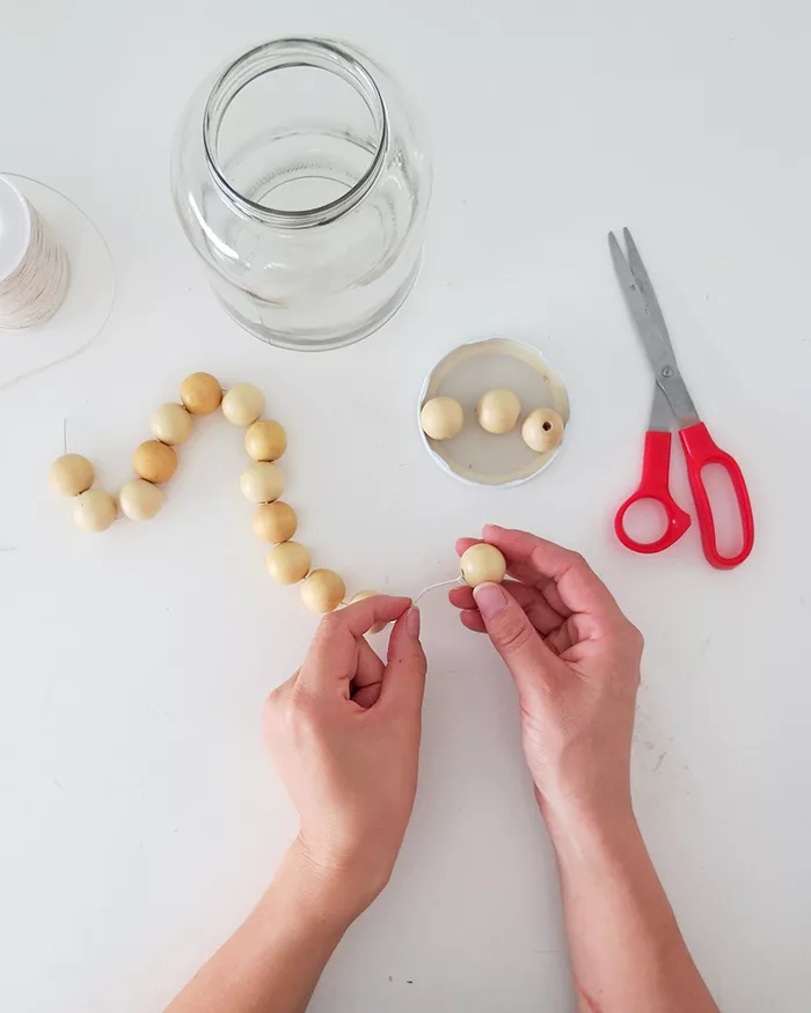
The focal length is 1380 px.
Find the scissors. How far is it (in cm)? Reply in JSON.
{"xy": [662, 428], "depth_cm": 82.0}
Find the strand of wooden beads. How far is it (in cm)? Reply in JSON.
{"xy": [251, 484], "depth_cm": 80.5}
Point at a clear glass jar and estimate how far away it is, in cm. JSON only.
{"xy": [304, 191], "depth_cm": 81.9}
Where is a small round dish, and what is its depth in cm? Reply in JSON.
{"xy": [467, 390], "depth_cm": 83.1}
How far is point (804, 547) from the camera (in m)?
0.82
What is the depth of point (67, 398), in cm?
83.1
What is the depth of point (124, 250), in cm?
84.3
